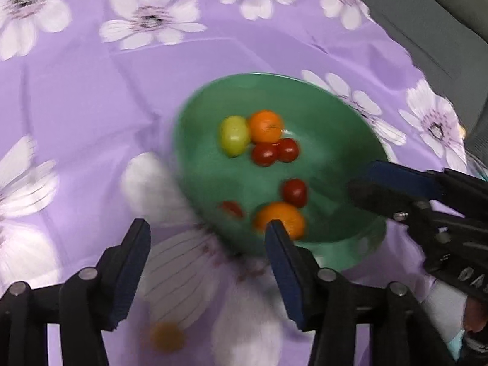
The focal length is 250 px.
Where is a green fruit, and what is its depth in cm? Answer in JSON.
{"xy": [234, 130], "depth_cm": 27.5}
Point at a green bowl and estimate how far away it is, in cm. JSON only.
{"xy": [337, 143], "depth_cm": 27.5}
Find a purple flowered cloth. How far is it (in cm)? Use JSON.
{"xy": [31, 98], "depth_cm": 31.9}
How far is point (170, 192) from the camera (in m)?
0.217
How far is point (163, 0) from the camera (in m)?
0.509
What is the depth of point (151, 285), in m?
0.191
